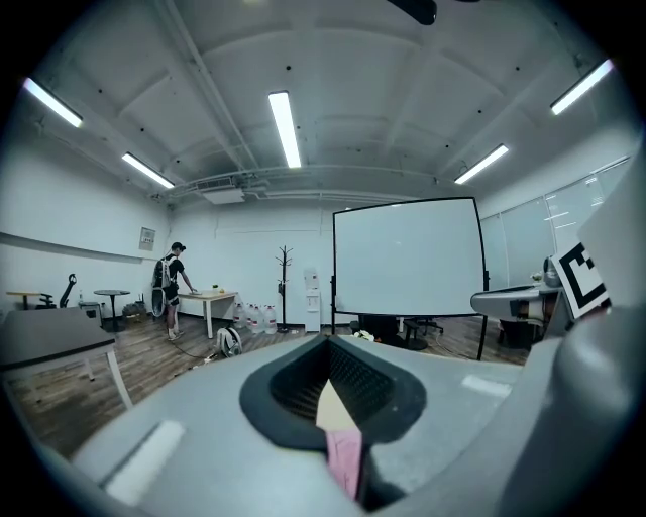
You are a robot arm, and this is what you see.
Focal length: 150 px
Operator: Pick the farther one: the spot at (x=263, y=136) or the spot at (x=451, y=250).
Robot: That's the spot at (x=263, y=136).
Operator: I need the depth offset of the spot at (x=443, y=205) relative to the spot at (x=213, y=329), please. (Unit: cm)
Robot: Close to -156 cm.
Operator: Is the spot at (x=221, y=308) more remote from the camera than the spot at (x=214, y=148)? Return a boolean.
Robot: true
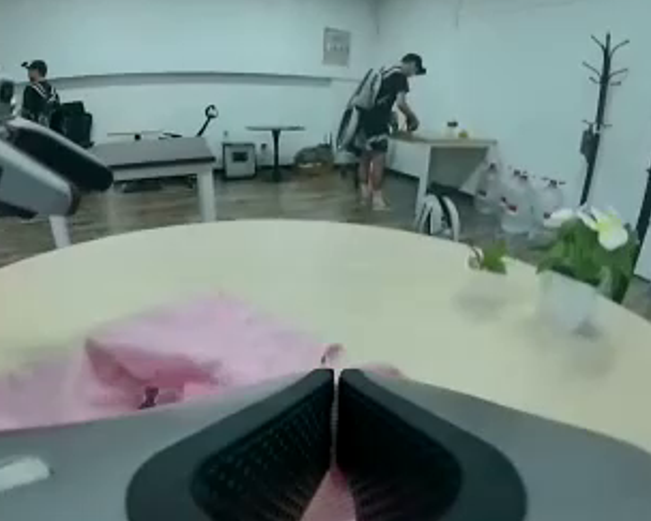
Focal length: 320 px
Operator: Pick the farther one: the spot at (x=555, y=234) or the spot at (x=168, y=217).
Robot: That's the spot at (x=168, y=217).
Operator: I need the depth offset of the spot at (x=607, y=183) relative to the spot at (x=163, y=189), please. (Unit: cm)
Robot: Close to -178 cm.
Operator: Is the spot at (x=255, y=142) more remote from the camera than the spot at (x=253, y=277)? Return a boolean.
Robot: true
